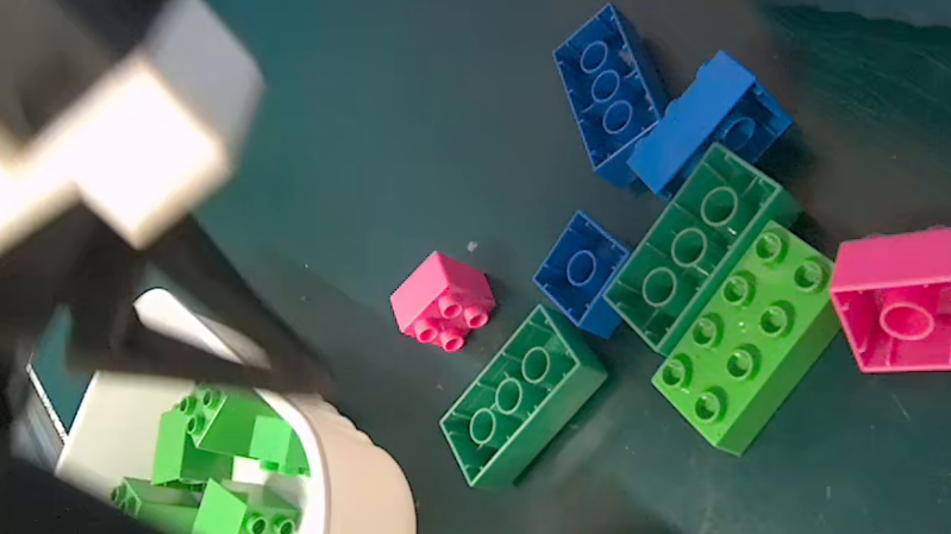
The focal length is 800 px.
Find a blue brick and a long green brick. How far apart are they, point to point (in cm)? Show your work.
Blue brick: at (585, 262), depth ≈ 30.0 cm
Long green brick: at (727, 202), depth ≈ 26.8 cm
Gap across the image ≈ 4.7 cm
Depth gap = 30.0 − 26.8 = 3.2 cm
Straight-line distance = √(gap across the image² + depth gap²) = √(4.7² + 3.2²) = 5.7 cm
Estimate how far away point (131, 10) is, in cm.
13.1
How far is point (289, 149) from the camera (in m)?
0.510
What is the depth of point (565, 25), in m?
0.366
